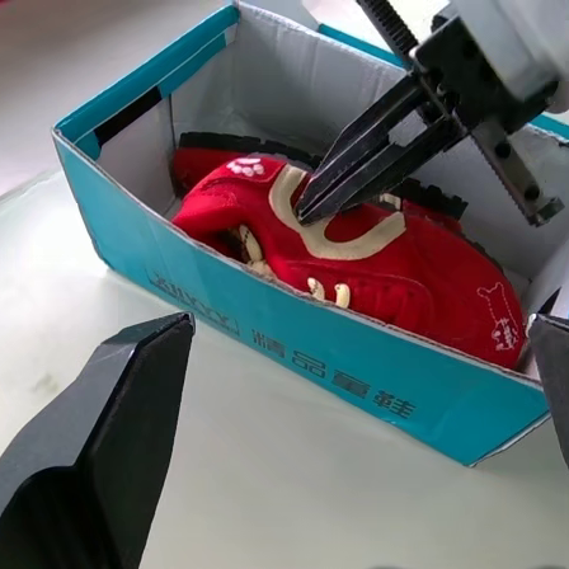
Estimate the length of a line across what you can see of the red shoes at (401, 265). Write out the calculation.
Real size ≈ 15.7 cm
Endpoints: (190, 187), (520, 309)
Size in pixels = √((520 - 190)² + (309 - 187)²) = 352 px
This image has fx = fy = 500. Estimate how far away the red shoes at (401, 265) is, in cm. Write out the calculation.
Distance = focal length × real size / size in pixels = 500 × 15.7 / 352 = 22.3 cm
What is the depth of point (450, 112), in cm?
17.2
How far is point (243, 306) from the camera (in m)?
0.201
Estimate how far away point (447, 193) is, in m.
0.262
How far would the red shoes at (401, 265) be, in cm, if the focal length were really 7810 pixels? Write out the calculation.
Distance = focal length × real size / size in pixels = 7810 × 15.7 / 352 = 348.3 cm
